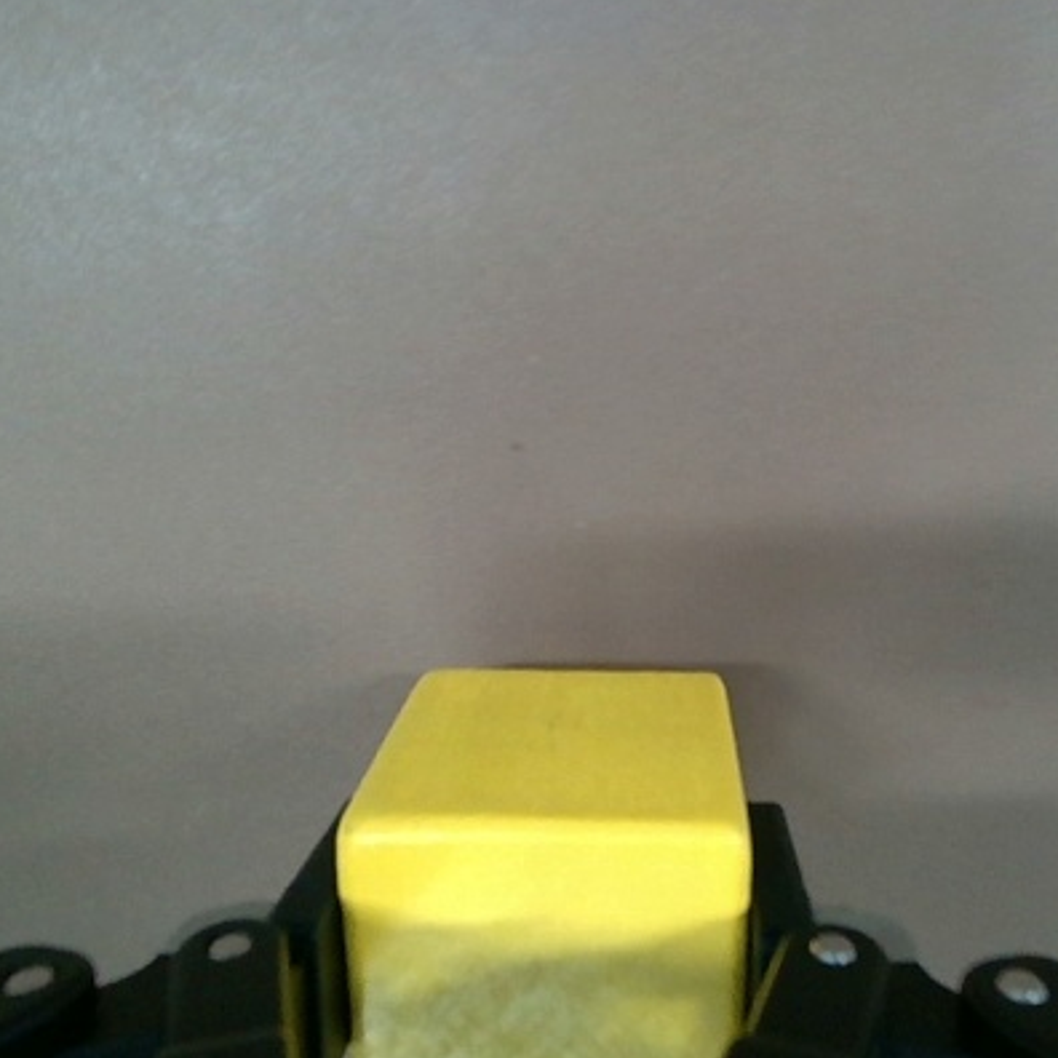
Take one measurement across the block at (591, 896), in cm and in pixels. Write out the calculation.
Actual size ≈ 5.0 cm
Opposite edges: (343, 896), (746, 896)
Apparent size = 746 - 343 = 403 px
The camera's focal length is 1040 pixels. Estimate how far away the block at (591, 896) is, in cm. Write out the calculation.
Distance from the camera = focal length * actual size / apparent size = 1040 * 5.0 / 403 = 12.9 cm
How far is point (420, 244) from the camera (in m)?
0.175
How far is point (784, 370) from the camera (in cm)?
17.6
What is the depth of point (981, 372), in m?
0.175
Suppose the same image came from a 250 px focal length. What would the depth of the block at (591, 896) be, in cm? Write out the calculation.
Distance from the camera = focal length * actual size / apparent size = 250 * 5.0 / 403 = 3.1 cm
